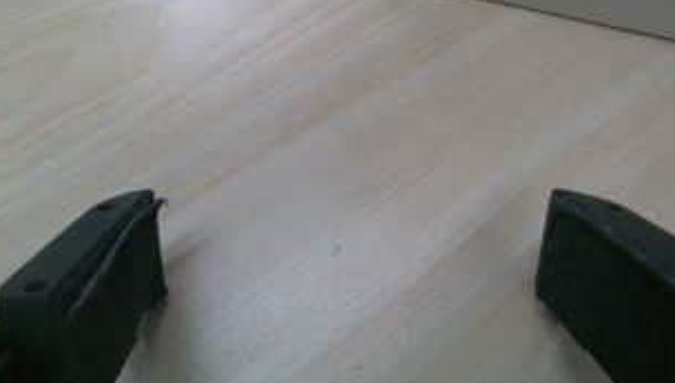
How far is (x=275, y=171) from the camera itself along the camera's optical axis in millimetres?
116

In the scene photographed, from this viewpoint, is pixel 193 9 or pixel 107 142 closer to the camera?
pixel 107 142

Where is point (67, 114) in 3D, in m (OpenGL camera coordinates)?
(-0.071, 0.020, -0.120)

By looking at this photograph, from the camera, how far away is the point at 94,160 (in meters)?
0.114

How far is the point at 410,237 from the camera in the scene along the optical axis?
0.110 m

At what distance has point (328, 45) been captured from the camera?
5.38 inches

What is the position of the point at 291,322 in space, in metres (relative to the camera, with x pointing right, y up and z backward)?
(-0.010, -0.027, -0.099)

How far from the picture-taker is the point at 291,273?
0.104 meters

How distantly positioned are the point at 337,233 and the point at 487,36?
77 mm

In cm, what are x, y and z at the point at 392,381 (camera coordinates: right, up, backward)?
(1.1, -3.7, -9.5)

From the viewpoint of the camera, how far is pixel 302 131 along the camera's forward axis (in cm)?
12.2

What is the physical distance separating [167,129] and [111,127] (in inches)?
0.57

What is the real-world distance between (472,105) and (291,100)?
48mm

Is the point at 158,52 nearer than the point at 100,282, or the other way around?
the point at 100,282

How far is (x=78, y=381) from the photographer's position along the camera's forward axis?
0.061m

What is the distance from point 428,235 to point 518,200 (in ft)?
0.080

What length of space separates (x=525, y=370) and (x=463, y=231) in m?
0.031

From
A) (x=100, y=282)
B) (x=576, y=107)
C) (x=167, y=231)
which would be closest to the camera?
(x=100, y=282)

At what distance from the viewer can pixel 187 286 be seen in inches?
3.98

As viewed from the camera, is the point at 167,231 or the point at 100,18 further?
the point at 100,18

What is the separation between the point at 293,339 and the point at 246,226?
1.08 inches

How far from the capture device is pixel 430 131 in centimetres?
12.5

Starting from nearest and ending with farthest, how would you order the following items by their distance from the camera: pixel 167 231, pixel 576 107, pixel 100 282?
pixel 100 282 < pixel 167 231 < pixel 576 107
